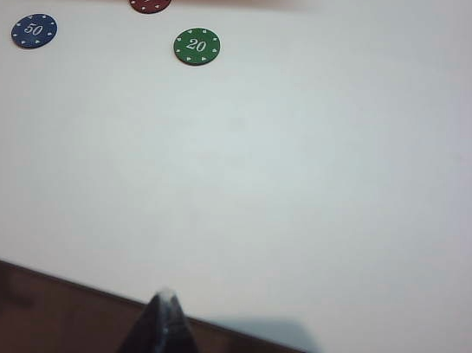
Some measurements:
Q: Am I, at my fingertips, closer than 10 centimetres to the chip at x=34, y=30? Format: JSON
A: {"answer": false}
